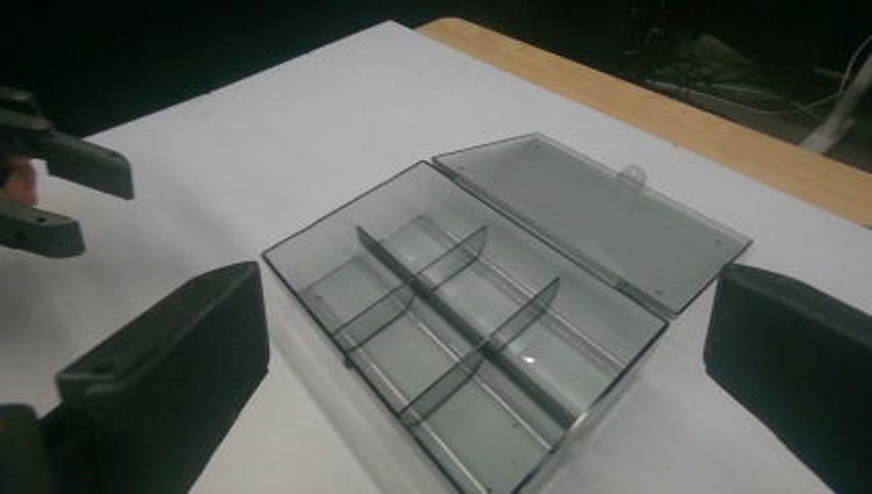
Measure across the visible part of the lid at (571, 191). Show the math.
True size: about 18.8 cm
Edges: (497, 142), (709, 281)
Apparent size = sqrt((709 - 497)^2 + (281 - 142)^2) = 254 px
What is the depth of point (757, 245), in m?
0.294
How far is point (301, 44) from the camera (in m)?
0.601
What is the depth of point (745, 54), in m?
1.609
